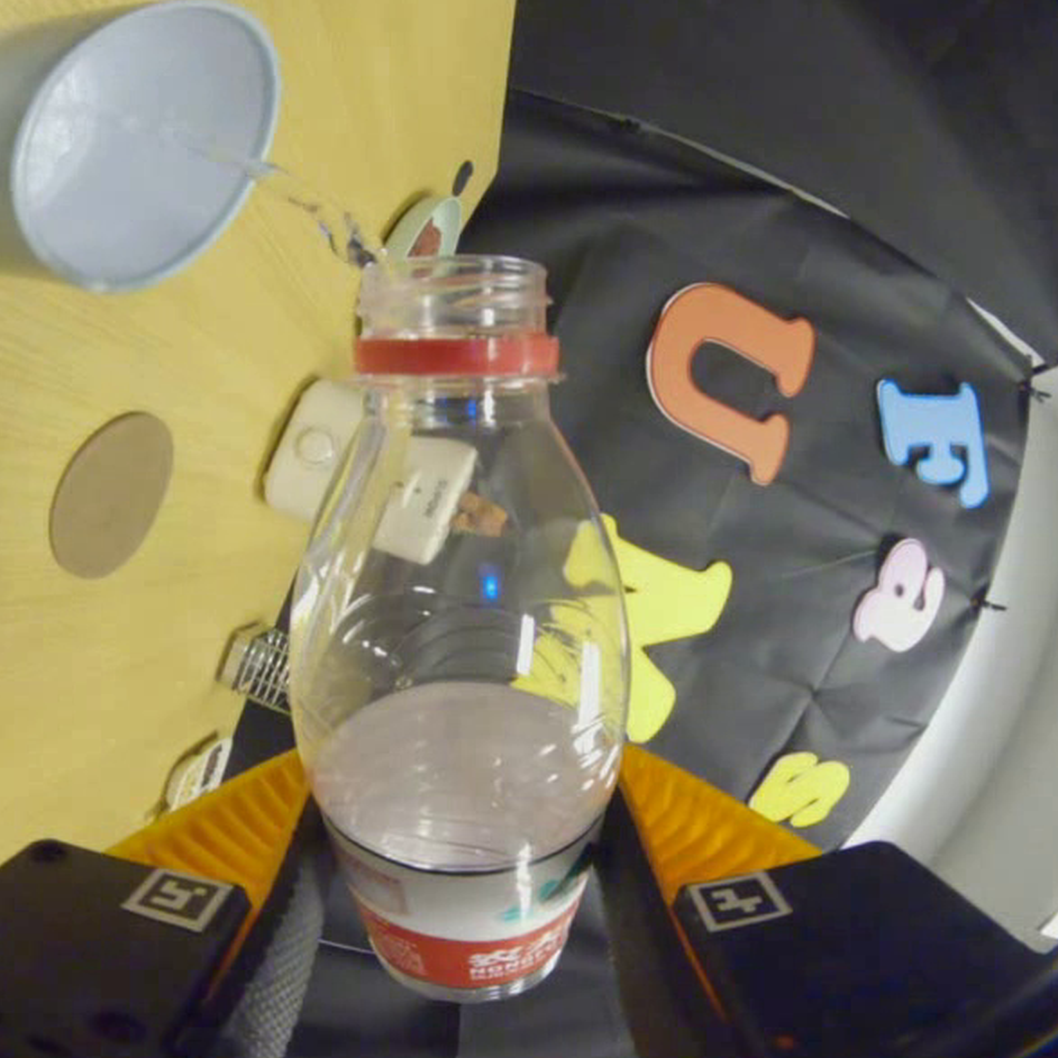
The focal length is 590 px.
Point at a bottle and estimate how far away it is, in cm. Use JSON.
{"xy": [458, 640], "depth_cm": 8.9}
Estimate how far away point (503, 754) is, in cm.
9.0
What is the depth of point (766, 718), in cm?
93.1
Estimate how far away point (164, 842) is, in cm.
8.5
